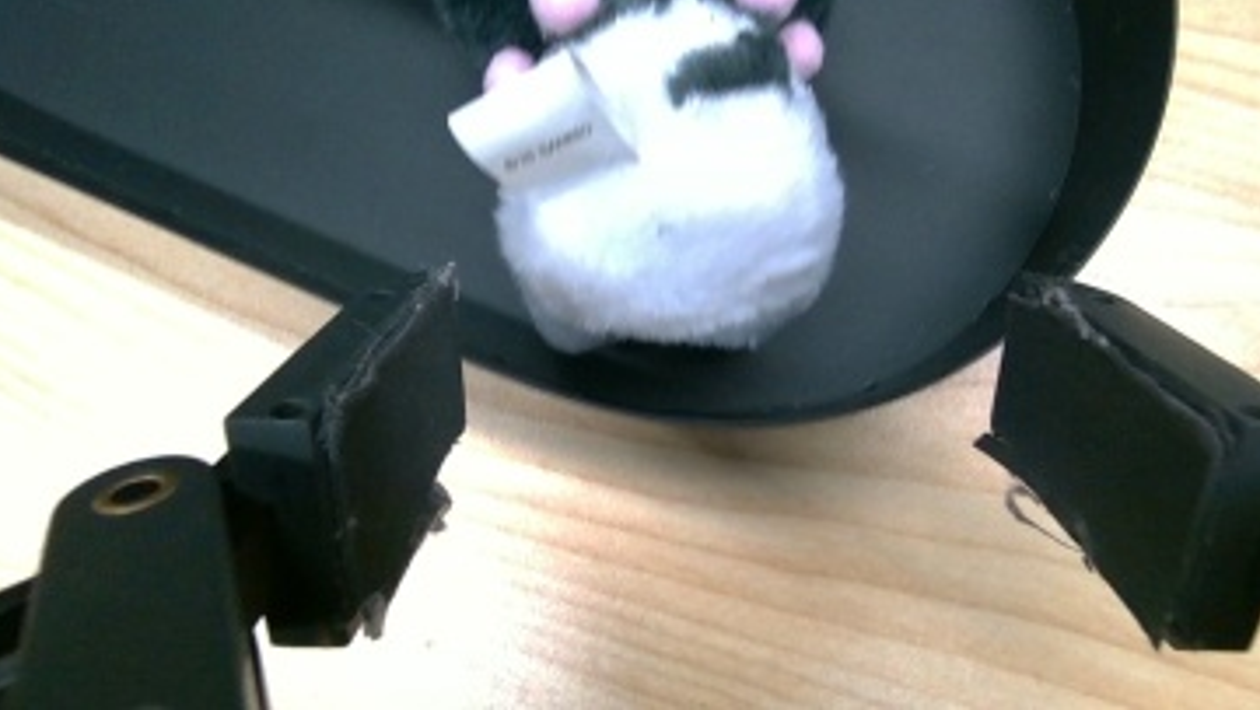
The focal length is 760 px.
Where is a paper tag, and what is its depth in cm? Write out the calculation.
Pixel: (537, 134)
Endpoints: (507, 80), (565, 180)
Apparent size = √((565 - 507)² + (180 - 80)²) = 116 px
Actual size ≈ 1.4 cm
Distance = focal length · actual size / apparent size = 760 · 1.4 / 116 = 9.2 cm
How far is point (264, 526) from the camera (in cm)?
6.6
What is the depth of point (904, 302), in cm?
14.8
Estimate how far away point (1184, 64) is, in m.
0.157
